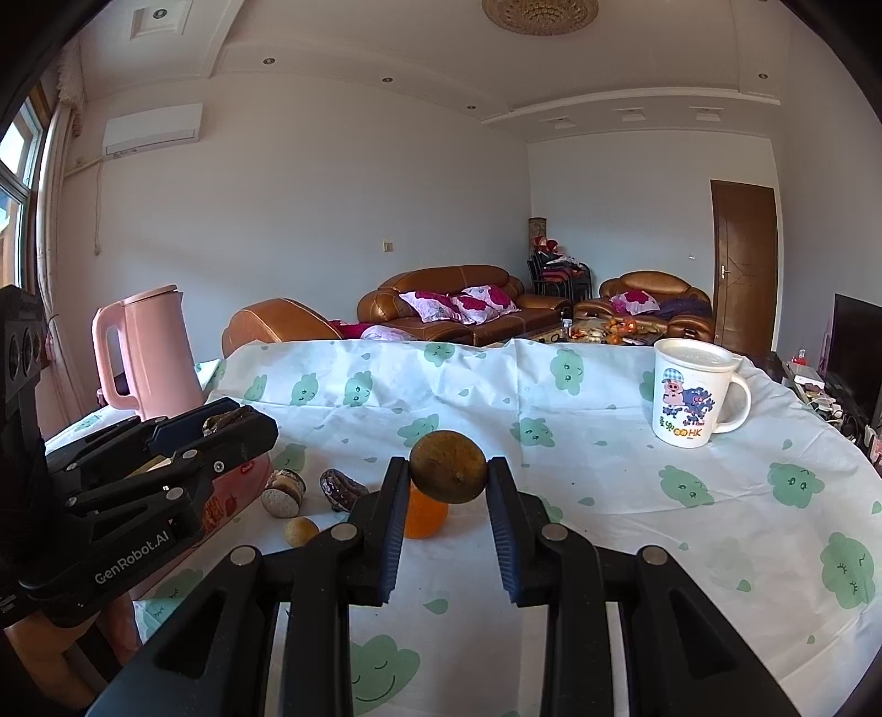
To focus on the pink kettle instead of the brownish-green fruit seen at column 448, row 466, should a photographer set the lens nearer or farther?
Farther
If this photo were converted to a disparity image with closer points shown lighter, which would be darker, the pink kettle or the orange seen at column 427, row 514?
The pink kettle
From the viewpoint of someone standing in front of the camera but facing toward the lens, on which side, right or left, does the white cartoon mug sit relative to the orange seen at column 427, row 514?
Left
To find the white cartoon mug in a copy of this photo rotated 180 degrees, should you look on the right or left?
Left
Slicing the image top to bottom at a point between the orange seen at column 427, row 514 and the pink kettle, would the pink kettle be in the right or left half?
Left
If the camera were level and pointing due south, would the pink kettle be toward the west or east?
East
